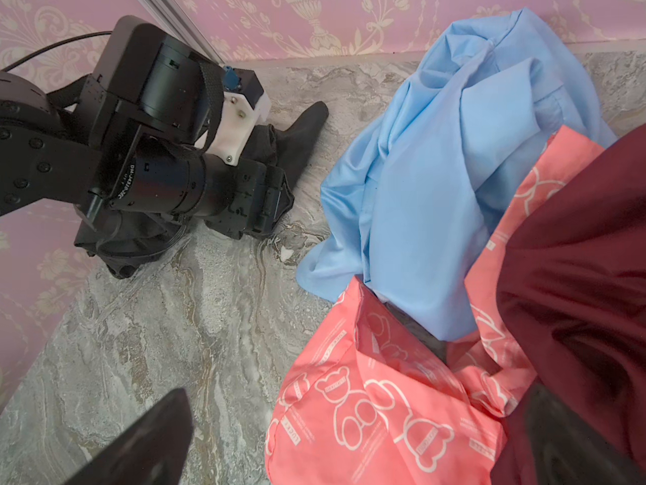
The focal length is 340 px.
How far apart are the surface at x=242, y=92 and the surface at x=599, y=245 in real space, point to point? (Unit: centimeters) 31.3
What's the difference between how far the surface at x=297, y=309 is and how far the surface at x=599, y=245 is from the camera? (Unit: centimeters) 23.3
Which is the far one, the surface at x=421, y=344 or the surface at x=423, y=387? surface at x=421, y=344
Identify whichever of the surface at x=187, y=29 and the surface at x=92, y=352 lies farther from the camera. surface at x=187, y=29
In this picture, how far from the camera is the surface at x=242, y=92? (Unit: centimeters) 33.4
